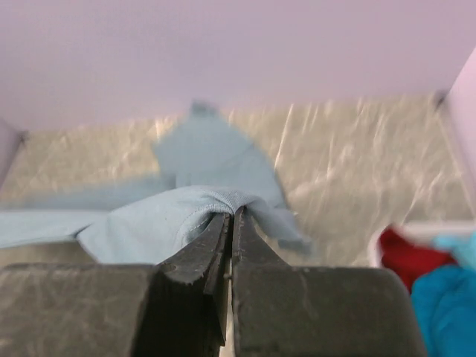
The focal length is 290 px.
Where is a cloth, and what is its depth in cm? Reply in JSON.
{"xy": [410, 260], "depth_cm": 43.0}
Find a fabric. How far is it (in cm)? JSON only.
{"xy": [462, 248], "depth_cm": 41.5}
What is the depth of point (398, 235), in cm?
43.5
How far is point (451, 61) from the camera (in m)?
0.61
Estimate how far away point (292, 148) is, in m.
0.67
